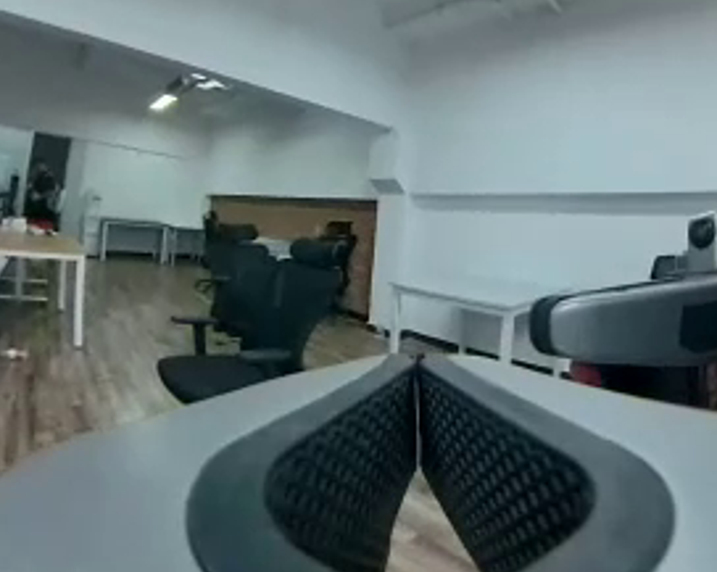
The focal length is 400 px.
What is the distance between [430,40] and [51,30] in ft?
10.820

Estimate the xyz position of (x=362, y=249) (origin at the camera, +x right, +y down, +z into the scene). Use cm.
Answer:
(4.0, -40.6, 449.1)

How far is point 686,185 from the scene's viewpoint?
2.074 meters

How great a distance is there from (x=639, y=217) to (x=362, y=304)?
116.84 inches

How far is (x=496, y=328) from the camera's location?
3.401 meters

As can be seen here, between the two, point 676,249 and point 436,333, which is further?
point 436,333

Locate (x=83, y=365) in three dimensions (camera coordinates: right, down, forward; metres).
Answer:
(-1.896, 0.635, 2.636)

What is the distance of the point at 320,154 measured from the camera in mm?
4920

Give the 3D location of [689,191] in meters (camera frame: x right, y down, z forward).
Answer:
(2.192, -0.501, 2.070)

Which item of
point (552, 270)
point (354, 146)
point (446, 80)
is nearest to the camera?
point (552, 270)

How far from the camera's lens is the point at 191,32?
2325 mm

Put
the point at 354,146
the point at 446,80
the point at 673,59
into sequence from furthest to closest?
1. the point at 354,146
2. the point at 446,80
3. the point at 673,59

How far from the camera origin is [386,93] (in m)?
3.538

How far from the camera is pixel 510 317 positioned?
2.264 meters

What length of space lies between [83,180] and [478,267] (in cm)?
613.1

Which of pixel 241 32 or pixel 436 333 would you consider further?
pixel 436 333

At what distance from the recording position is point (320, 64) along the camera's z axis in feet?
9.948

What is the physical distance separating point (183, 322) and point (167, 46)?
5.968 feet

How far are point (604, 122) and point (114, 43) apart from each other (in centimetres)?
347.1

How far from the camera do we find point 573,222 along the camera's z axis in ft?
9.044

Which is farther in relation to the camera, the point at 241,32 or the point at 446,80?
the point at 446,80

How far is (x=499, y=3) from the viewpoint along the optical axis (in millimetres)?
2471

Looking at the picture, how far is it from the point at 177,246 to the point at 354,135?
3.875 m
